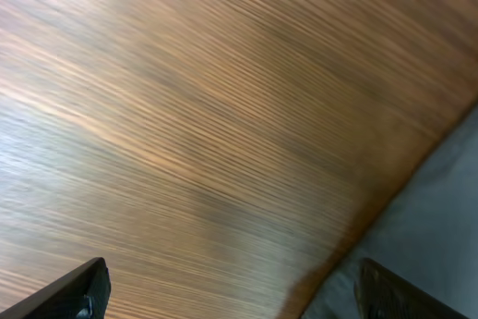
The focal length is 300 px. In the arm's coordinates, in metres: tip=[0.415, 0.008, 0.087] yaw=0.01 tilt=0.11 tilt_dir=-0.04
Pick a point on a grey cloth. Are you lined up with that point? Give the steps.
Grey cloth: at (447, 237)
Spot straight below the gripper: (216, 150)
Error right in the image: about 0.161 m
Error up in the image: about -0.065 m
Image right, in the arm's axes = (cos(yaw), sin(yaw)) = (cos(0.01), sin(0.01)) = (1.000, 0.010)
Image up, in the arm's axes = (-sin(yaw), cos(yaw)) = (-0.010, 1.000)
Move = error right * image right + error up * image up = 0.161 * (1.000, 0.010) + (-0.065) * (-0.010, 1.000) = (0.162, -0.063) m
New position = tip + move = (0.415, 0.008) + (0.162, -0.063) = (0.577, -0.055) m
Distance to move = sqrt(0.162^2 + (-0.063)^2) = 0.174 m
Lined up (within 0.02 m)? 0.174 >= 0.02, so no
